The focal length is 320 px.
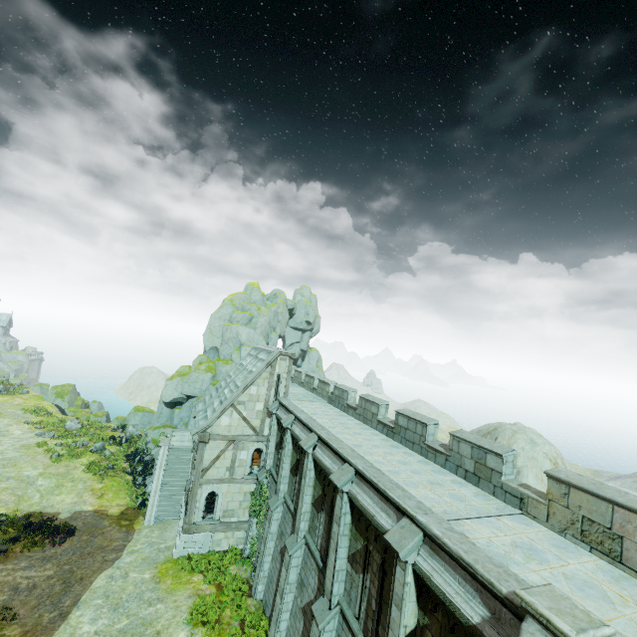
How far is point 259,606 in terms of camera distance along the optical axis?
16.7 m

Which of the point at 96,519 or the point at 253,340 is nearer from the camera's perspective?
the point at 96,519

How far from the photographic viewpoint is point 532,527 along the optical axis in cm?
861

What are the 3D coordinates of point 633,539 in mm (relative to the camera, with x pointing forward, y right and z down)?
(7031, 6954, 4889)

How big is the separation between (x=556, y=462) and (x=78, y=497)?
4787 cm

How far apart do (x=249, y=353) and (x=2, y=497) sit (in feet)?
65.6

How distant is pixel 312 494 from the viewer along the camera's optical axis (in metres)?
14.5

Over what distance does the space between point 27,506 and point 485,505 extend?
30149 mm

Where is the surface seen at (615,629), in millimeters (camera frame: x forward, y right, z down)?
(5375, 5014, 5249)

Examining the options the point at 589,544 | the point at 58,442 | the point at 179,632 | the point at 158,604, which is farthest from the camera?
the point at 58,442

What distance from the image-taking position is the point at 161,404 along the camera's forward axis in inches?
1416

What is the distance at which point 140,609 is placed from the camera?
52.1 feet

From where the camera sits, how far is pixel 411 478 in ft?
35.4

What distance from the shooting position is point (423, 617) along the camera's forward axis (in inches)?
300

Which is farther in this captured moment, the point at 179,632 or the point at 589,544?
the point at 179,632

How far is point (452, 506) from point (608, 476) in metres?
69.4

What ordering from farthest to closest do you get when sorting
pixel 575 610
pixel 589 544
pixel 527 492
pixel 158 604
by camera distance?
pixel 158 604, pixel 527 492, pixel 589 544, pixel 575 610

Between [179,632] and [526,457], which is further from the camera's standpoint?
[526,457]

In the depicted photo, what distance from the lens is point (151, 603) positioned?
642 inches

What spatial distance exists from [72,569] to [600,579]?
24087mm

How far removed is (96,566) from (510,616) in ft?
72.9

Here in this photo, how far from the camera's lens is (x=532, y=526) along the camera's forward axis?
8.66 meters

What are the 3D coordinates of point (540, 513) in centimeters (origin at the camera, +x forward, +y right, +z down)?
(885, 618, 541)
